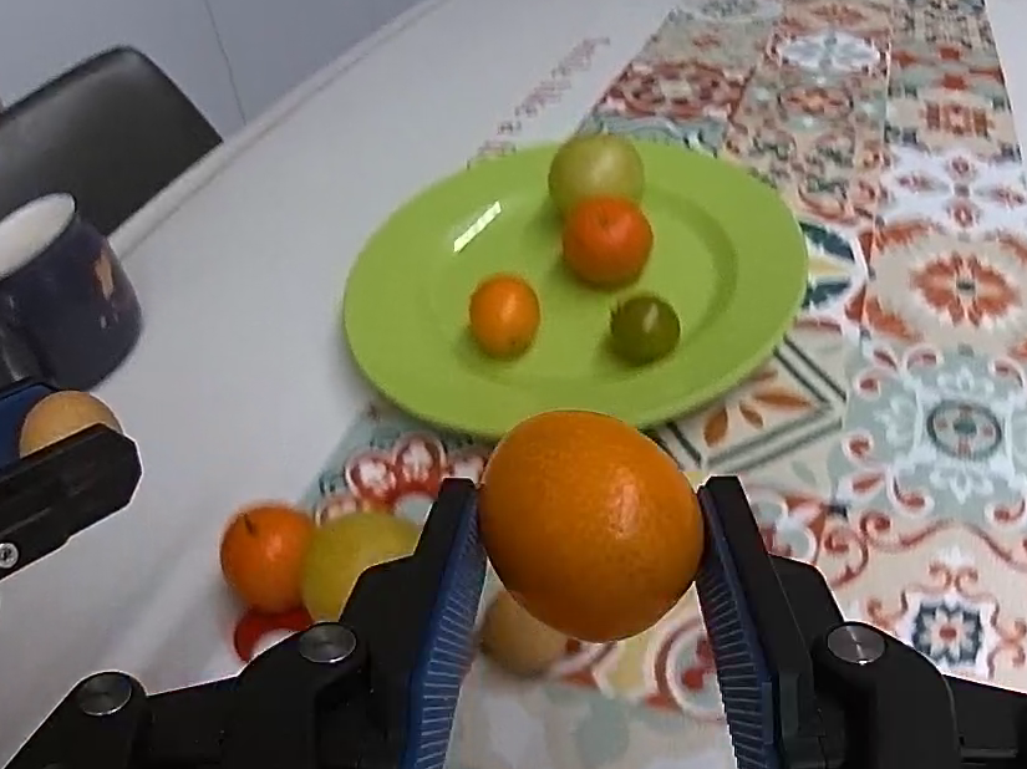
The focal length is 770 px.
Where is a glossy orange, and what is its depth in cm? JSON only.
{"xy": [591, 524], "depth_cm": 9.9}
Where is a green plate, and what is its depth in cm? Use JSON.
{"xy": [741, 294], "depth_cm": 34.1}
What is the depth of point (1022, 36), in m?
0.58
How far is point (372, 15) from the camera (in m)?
1.43
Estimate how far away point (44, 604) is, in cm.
25.5
